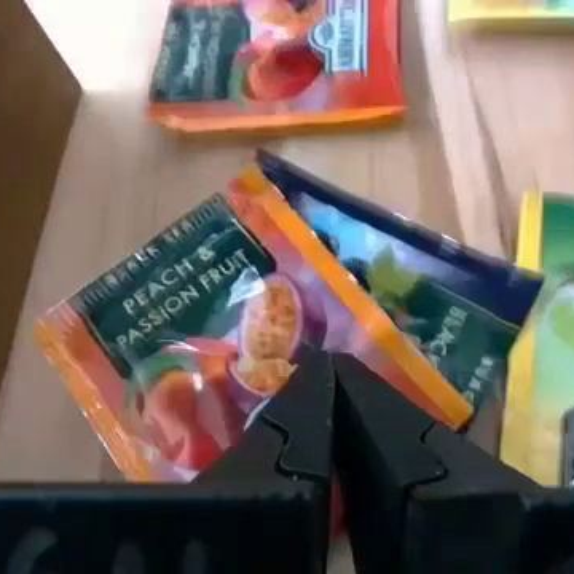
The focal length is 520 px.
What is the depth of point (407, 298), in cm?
11.6
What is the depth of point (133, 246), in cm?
14.1
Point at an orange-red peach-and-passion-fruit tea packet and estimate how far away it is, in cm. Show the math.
Pixel: (180, 337)
Edge pixels: (118, 466), (362, 291)
Apparent size = sqrt((362 - 118)**2 + (466 - 291)**2) = 300 px
Real size ~ 6.6 cm
Distance = focal length * real size / apparent size = 520 * 6.6 / 300 = 11.4 cm
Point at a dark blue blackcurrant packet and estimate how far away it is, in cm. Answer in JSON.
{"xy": [456, 297], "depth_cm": 11.5}
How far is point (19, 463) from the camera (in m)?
0.12
